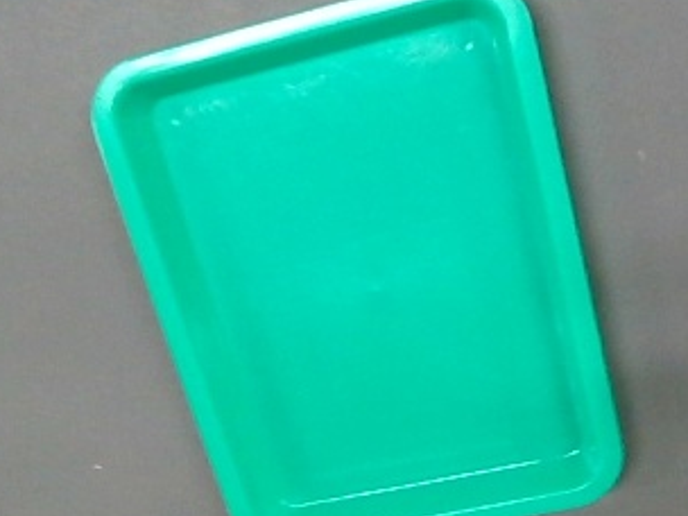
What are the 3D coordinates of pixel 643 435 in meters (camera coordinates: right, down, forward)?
(0.196, 0.116, 0.547)

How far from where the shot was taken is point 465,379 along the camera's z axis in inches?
22.20

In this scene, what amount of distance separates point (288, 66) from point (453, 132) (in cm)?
10.6

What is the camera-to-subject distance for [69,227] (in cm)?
60.1

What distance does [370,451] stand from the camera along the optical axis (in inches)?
23.28

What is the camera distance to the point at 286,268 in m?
0.575

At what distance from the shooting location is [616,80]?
0.505 m

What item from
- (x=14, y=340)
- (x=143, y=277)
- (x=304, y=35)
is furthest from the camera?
(x=14, y=340)

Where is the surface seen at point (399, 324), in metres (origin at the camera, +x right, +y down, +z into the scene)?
(0.037, 0.044, 0.567)

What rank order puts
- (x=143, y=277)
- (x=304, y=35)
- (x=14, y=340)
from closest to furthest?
(x=304, y=35) < (x=143, y=277) < (x=14, y=340)

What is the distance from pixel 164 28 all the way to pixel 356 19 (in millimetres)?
122

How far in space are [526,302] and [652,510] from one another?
170 millimetres

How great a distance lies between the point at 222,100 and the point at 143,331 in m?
0.163

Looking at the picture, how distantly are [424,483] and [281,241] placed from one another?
188mm

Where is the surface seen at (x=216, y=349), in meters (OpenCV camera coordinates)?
(-0.081, 0.060, 0.584)

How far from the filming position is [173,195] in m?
0.578

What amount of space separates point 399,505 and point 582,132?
0.891 feet

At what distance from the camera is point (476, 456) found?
0.574 m

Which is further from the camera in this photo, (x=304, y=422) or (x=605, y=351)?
(x=304, y=422)

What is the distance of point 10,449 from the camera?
25.59 inches

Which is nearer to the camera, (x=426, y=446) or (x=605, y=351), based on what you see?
(x=605, y=351)

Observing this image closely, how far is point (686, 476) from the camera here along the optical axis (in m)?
0.546

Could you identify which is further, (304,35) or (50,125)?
(50,125)
